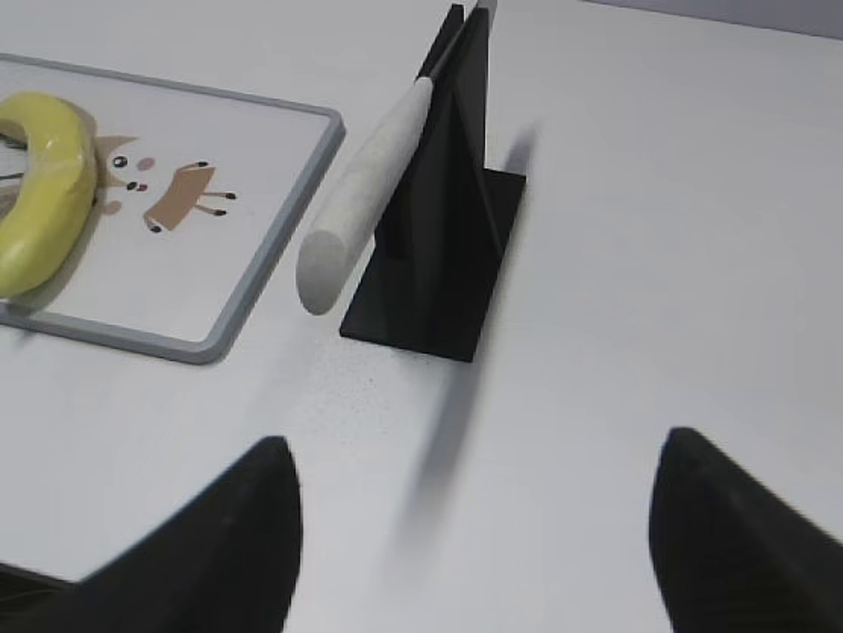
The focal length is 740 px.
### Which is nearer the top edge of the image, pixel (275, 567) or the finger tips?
The finger tips are closer to the top edge than pixel (275, 567).

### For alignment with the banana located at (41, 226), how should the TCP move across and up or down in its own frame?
You'd move 23.6 cm to the left and 4.3 cm down.

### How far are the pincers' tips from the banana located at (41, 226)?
Something like 39.0 cm.

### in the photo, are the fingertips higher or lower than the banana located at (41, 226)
The fingertips are lower in the photo.

